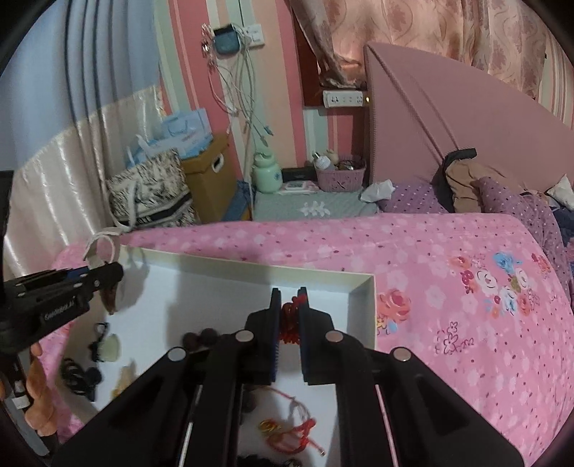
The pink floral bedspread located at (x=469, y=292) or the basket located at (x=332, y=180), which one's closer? The nearer one is the pink floral bedspread.
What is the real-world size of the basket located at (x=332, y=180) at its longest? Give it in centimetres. It's 17.7 cm long.
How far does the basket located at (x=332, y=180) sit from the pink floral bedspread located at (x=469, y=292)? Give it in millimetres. About 691 mm.
